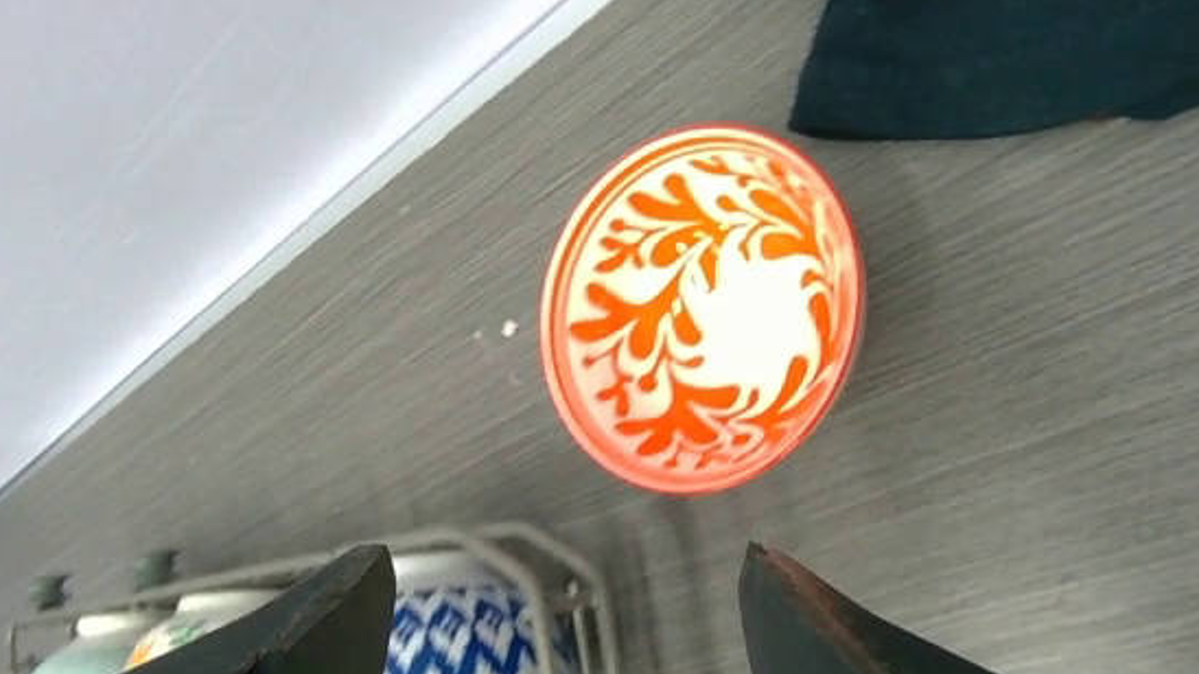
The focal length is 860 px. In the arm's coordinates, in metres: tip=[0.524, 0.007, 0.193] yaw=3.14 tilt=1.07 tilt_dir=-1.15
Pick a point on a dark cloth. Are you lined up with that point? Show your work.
Dark cloth: pixel (961, 31)
Where the gripper would land if it went straight down: (884, 537)
Offset right in the image ≈ 0.034 m
Offset up in the image ≈ 0.156 m
Image right, in the arm's axes = (cos(yaw), sin(yaw)) = (cos(3.14), sin(3.14)) = (-1.000, 0.002)
Image up, in the arm's axes = (-sin(yaw), cos(yaw)) = (-0.002, -1.000)
Move = offset right × image right + offset up × image up = 0.034 × (-1.000, 0.002) + 0.156 × (-0.002, -1.000) = (-0.034, -0.156) m
New position = tip + move = (0.524, 0.007) + (-0.034, -0.156) = (0.490, -0.149) m
Distance to move = √((-0.034)² + (-0.156)²) = 0.160 m
Lined up (within 0.02 m)? 0.160 ≥ 0.02, so no
